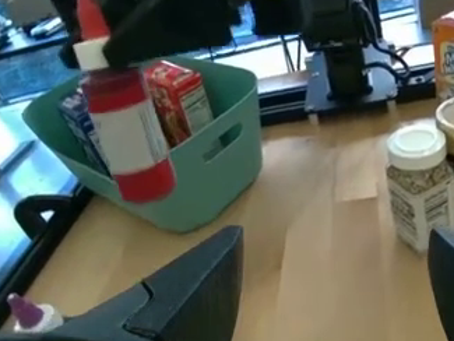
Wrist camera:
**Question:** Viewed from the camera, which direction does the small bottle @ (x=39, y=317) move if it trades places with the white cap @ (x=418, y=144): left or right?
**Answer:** right

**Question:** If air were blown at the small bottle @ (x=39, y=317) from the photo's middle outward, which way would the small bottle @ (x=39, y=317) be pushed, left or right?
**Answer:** left

